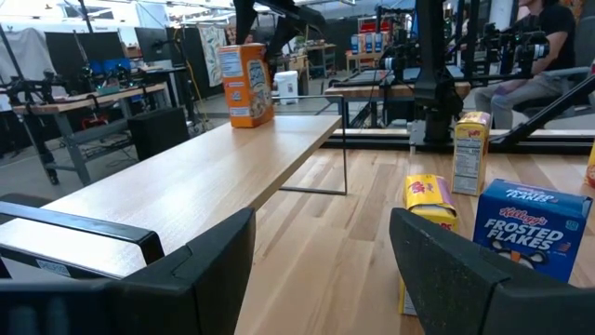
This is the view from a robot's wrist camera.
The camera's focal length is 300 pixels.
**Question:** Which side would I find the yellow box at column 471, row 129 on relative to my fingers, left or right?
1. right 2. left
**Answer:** 1

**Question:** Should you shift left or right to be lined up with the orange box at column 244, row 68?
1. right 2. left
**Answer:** 2

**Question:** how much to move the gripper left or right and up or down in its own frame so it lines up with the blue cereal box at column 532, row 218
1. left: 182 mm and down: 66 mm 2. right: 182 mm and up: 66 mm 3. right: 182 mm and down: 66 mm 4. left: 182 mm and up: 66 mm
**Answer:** 3

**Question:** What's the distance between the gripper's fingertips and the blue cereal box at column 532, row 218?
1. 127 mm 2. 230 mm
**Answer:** 2

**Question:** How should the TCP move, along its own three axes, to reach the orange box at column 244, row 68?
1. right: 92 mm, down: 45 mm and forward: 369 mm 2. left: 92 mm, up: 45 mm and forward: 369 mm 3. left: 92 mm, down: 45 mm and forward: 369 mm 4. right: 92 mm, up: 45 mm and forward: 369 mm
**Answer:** 2

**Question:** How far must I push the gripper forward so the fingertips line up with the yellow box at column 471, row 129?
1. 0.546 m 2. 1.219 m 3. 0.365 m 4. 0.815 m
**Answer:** 3

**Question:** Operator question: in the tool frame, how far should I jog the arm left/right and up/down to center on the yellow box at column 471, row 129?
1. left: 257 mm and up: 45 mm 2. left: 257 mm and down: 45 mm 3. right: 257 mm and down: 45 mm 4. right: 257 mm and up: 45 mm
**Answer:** 3

